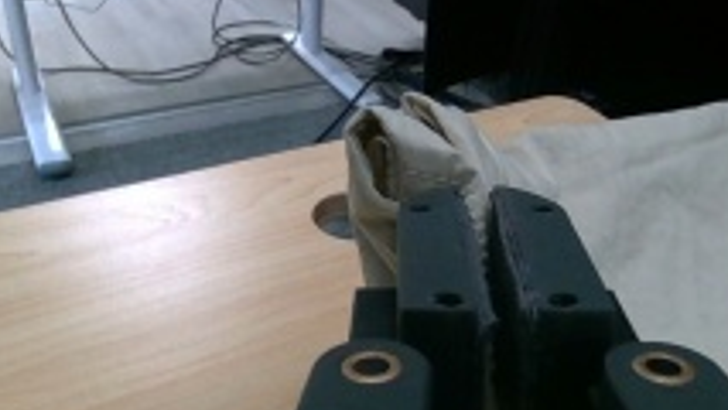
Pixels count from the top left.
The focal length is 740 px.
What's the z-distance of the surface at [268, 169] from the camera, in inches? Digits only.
19.4

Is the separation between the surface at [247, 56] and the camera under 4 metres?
Yes

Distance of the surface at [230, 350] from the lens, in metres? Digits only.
0.358

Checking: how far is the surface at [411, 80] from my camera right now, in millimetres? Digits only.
2042

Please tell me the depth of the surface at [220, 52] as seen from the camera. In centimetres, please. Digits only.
218.7

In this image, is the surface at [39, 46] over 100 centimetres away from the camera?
Yes

